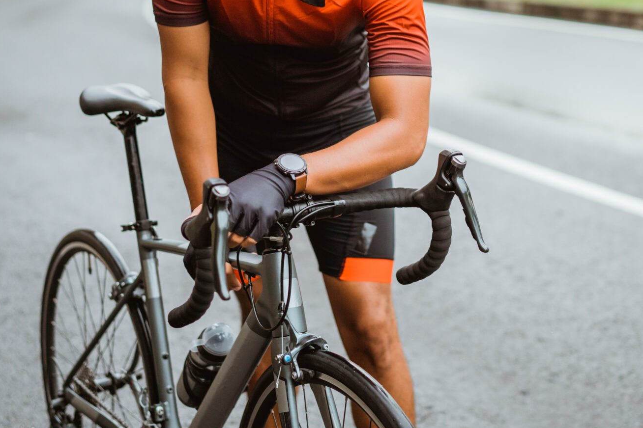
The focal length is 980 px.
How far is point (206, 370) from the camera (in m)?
2.391
